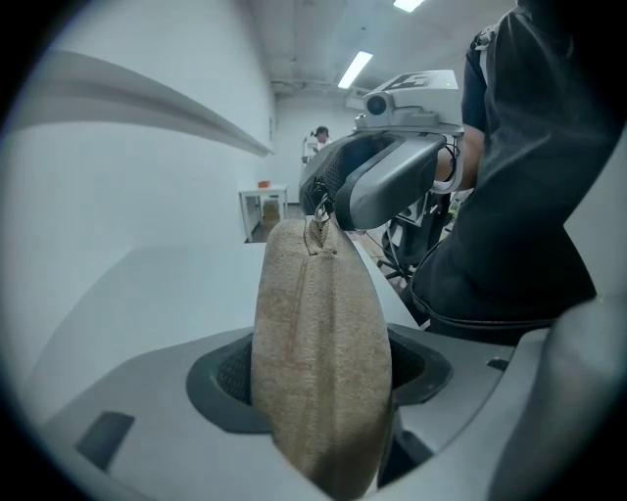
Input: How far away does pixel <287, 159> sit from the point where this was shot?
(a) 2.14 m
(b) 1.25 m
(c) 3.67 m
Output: c
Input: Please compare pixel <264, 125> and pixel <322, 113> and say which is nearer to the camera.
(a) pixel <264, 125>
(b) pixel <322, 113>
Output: a
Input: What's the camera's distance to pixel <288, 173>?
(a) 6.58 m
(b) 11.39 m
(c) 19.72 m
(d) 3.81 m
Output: d
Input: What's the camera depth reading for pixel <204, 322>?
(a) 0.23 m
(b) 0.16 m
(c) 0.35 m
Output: a
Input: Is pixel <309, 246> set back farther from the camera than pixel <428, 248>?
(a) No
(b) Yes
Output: a
